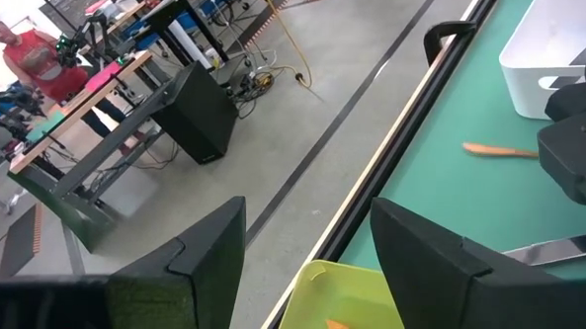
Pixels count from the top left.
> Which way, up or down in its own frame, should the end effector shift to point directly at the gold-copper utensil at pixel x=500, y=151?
Down.
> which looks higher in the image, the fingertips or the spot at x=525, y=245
The fingertips.
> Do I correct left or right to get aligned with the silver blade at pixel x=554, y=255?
Right.
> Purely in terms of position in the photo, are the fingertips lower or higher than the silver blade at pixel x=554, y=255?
Higher.
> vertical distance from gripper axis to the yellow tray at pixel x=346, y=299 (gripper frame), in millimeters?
Down by 192 millimeters.
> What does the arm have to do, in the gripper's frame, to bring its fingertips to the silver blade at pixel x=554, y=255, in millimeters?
Right by 218 millimeters; down by 114 millimeters; forward by 123 millimeters.
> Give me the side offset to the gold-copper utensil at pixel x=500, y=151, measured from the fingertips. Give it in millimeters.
Right by 233 millimeters.
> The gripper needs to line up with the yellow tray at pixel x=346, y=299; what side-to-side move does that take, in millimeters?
Right by 56 millimeters.
